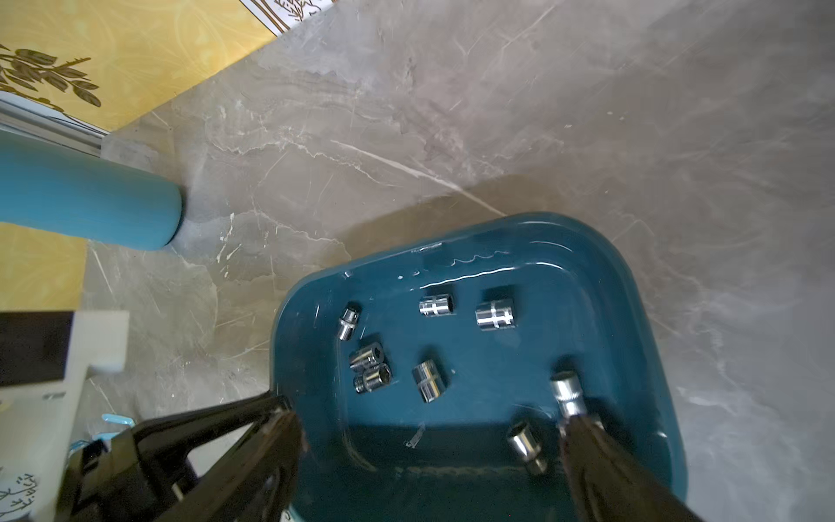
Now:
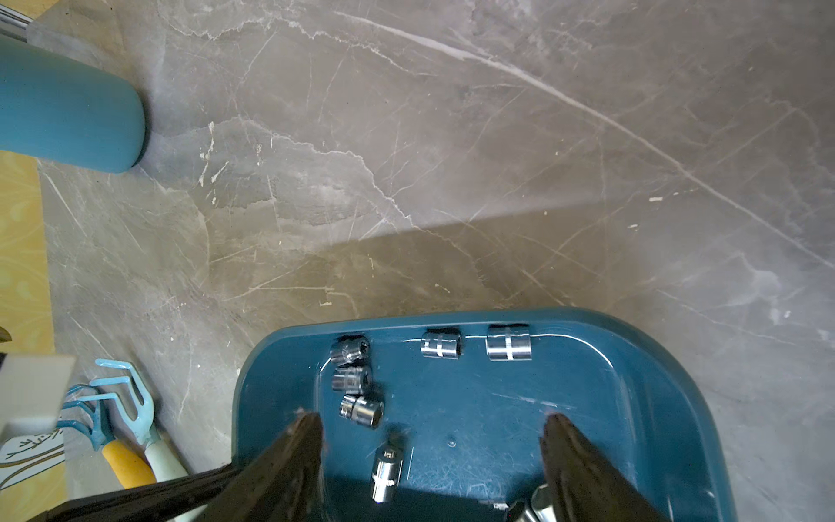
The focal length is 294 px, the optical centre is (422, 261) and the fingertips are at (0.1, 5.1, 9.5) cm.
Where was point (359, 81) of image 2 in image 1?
[345, 189]
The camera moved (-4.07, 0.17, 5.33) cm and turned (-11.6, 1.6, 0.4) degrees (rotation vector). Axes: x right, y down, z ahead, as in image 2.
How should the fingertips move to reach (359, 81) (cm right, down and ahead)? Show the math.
In image 1: (345, 189)
Lens distortion: small, but non-square pixels can throw off triangulation
Estimated depth ≈ 23.4 cm
Right of the camera ≈ -5.0 cm
Down from the camera ≈ -13.4 cm
From the fingertips = (right, down, depth) - fingertips = (-5.0, -13.4, 23.4) - (0.1, 5.1, 9.5) = (-5.1, -18.5, 13.9) cm
Between the fingers? no
